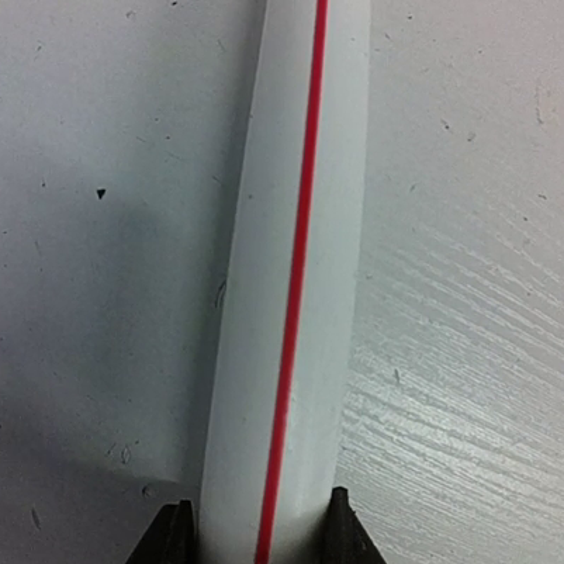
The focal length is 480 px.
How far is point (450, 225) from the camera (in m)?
0.110
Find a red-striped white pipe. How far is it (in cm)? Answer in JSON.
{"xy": [273, 445], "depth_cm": 9.4}
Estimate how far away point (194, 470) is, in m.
0.100
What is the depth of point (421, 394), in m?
0.104
